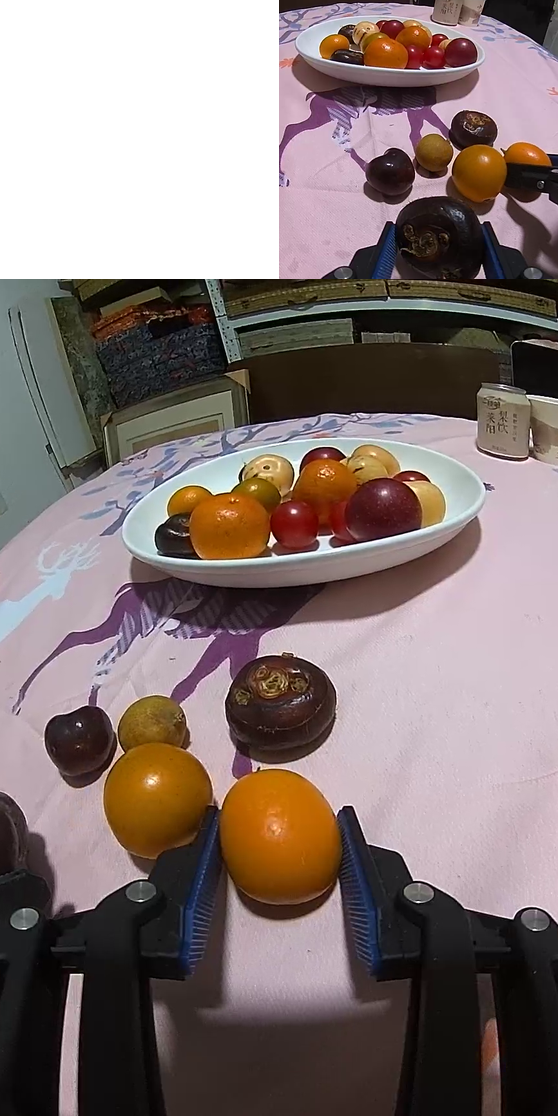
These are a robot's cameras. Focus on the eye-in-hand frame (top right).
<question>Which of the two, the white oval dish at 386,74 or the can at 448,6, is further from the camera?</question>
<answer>can</answer>
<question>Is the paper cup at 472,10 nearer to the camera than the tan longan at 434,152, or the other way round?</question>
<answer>tan longan</answer>
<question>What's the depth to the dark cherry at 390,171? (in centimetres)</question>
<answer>14.5</answer>
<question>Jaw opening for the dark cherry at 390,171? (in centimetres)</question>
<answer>3.1</answer>
